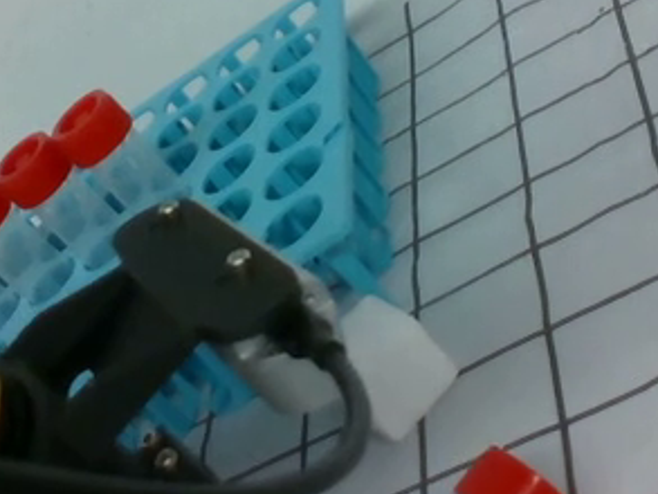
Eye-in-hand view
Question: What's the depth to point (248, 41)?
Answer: approx. 56.3 centimetres

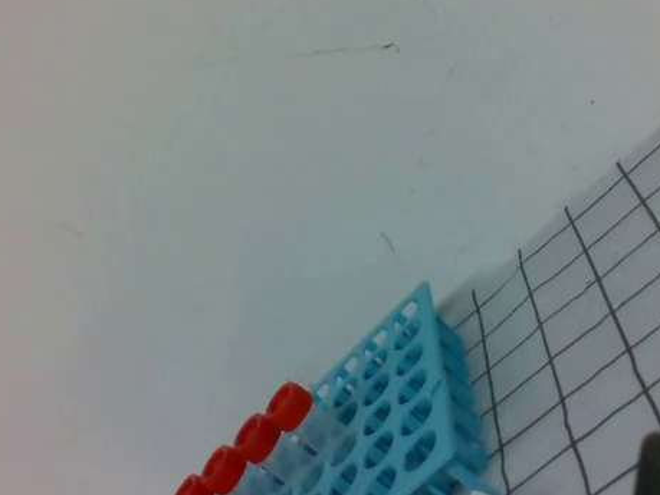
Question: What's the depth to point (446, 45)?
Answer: approx. 54.2 centimetres

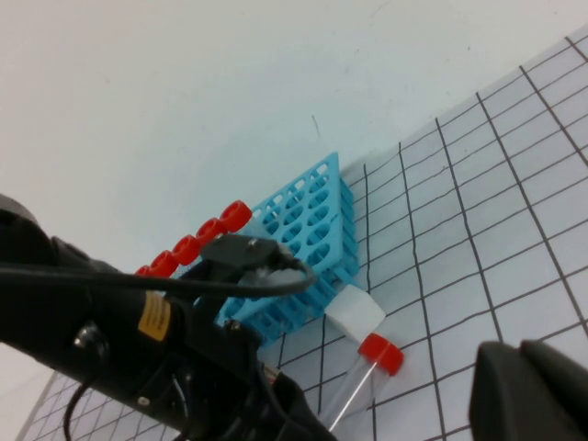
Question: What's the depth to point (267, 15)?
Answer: approx. 52.1 centimetres

